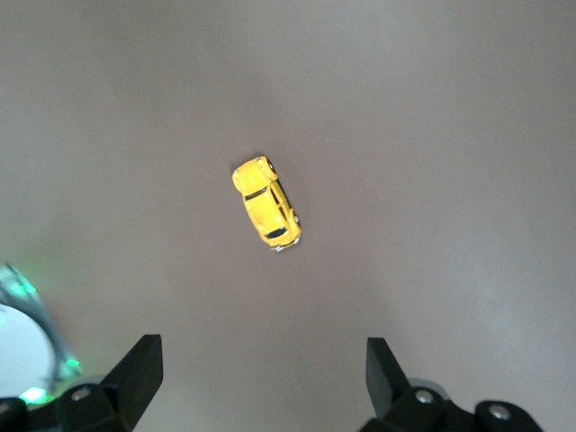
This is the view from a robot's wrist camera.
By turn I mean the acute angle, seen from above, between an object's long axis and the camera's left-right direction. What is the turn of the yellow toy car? roughly 61°
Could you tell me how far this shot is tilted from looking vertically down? roughly 17°
